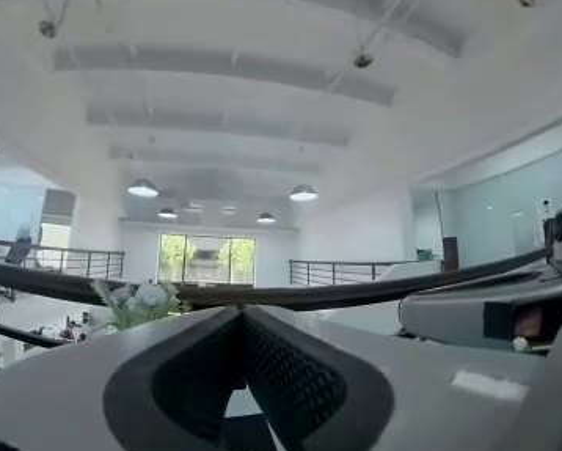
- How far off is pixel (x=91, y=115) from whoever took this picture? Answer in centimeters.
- approx. 339 centimeters
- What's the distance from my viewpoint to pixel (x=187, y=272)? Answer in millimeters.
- approx. 6317 millimeters
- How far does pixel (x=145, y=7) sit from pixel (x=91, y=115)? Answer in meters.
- approx. 2.77 meters
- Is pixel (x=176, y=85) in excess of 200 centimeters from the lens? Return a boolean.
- true
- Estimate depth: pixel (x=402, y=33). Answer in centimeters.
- approx. 216 centimeters
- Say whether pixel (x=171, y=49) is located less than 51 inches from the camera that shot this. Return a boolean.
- false
